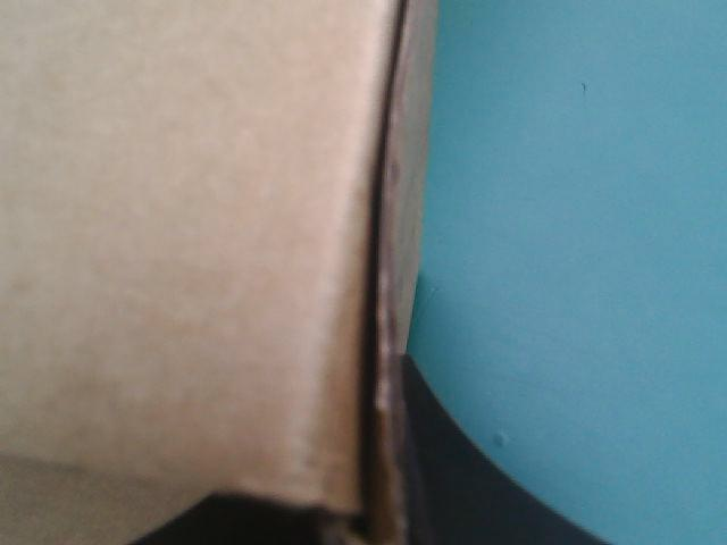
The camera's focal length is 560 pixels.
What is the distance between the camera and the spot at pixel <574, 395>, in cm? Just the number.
23.1

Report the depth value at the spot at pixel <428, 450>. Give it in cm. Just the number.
8.2

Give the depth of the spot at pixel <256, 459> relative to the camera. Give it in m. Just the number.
0.064

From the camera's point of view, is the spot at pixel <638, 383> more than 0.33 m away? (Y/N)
N.

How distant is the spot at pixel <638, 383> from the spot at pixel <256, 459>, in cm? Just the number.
20.8

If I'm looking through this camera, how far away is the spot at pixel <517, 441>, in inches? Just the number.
9.0

